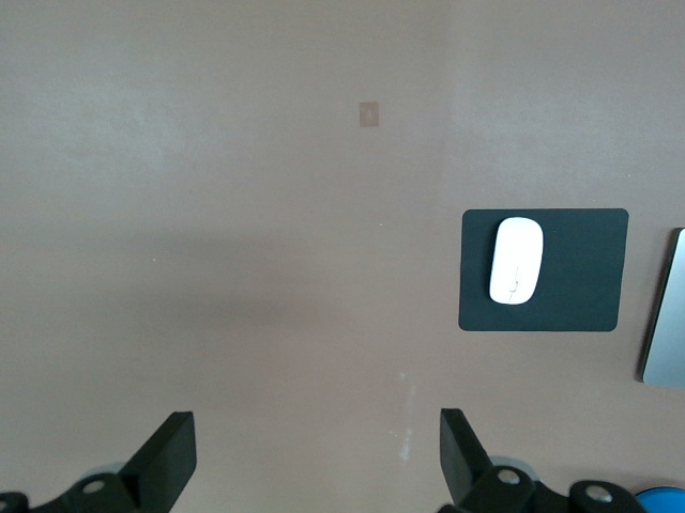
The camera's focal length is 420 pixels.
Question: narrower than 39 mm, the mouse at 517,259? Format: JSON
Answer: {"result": false}

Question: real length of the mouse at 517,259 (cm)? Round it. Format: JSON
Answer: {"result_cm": 11}

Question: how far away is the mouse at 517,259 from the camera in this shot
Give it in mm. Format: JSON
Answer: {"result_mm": 517}

